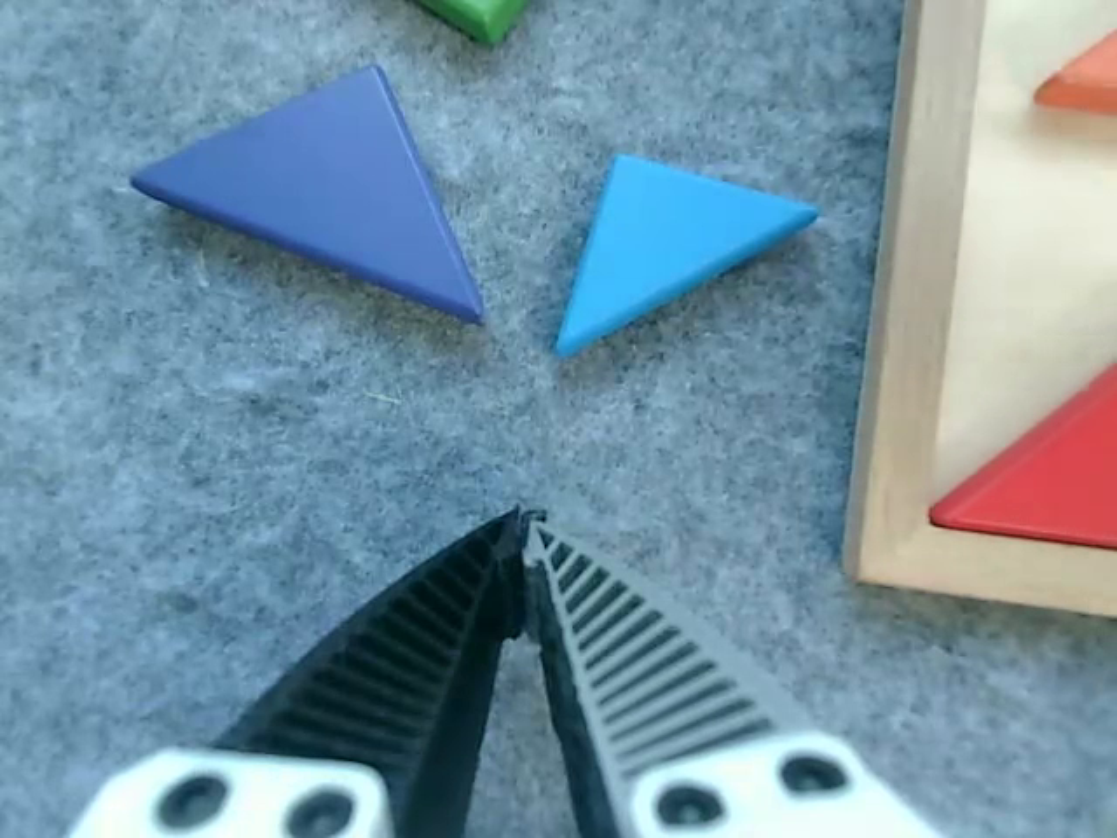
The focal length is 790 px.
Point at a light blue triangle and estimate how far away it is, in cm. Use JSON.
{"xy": [664, 236], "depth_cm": 12.6}
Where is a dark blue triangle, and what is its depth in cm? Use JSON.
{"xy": [323, 184], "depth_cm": 13.0}
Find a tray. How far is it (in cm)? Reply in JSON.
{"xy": [890, 350], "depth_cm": 12.3}
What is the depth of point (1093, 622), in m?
0.126
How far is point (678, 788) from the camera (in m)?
0.071
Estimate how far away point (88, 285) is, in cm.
14.2
